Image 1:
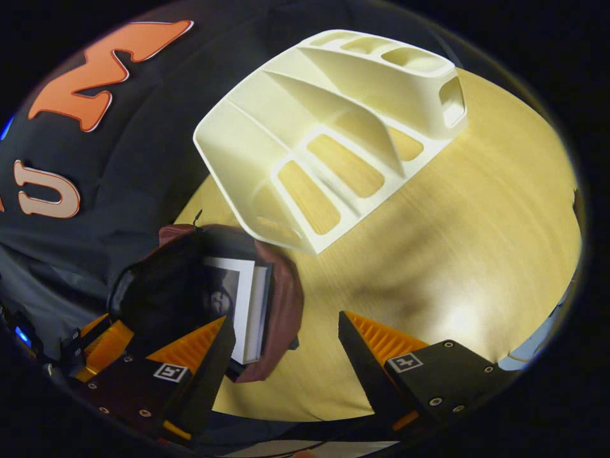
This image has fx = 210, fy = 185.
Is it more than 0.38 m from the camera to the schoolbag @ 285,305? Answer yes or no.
no
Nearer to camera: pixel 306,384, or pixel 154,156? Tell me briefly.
Pixel 306,384, it seems.
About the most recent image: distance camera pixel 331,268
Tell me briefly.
Approximately 0.270 m.
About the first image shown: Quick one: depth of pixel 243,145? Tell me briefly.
Around 0.313 m.
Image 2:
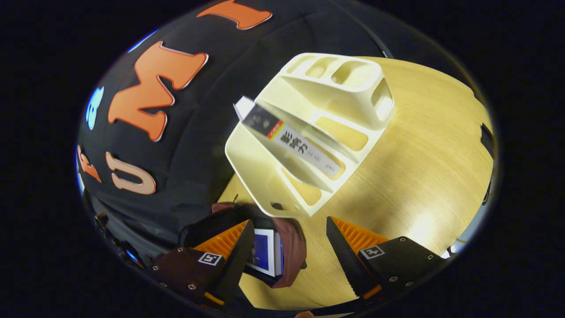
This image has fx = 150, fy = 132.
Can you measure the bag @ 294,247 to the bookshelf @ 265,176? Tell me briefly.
~0.216 m
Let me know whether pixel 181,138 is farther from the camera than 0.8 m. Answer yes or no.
no
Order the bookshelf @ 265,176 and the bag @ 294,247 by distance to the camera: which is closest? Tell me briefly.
The bag.
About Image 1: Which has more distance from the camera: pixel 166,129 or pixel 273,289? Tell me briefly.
Pixel 166,129 is the farther one.
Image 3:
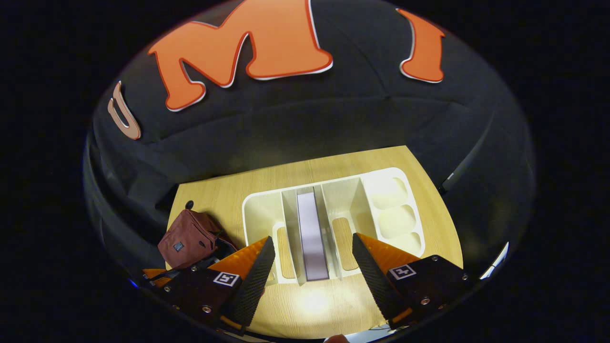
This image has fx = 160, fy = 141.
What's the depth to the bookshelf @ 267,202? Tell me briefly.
Roughly 0.316 m from the viewpoint.
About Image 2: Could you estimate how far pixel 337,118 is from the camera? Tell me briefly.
That's 0.331 m.
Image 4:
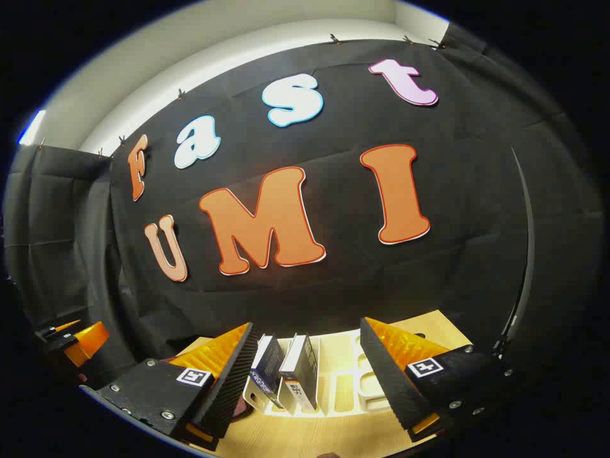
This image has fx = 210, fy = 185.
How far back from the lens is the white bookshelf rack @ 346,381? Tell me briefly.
Its depth is about 0.392 m.
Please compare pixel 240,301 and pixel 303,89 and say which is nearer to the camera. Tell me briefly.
Pixel 303,89 is closer.
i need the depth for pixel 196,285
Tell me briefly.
About 0.653 m from the camera.
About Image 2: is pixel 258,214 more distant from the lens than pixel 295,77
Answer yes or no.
yes
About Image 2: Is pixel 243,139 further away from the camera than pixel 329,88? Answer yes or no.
yes
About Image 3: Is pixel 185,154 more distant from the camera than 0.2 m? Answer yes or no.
yes
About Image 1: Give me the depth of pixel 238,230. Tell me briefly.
Somewhere near 0.296 m.
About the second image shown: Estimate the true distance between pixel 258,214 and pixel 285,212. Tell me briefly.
Best guess: 0.101 m.
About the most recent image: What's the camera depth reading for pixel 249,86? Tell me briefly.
It's roughly 0.522 m from the lens.
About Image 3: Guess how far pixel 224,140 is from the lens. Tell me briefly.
I'd say 0.361 m.
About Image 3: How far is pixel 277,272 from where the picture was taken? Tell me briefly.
Its depth is about 0.329 m.
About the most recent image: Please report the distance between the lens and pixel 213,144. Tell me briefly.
Its depth is about 0.566 m.
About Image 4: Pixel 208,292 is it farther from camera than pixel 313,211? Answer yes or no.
yes
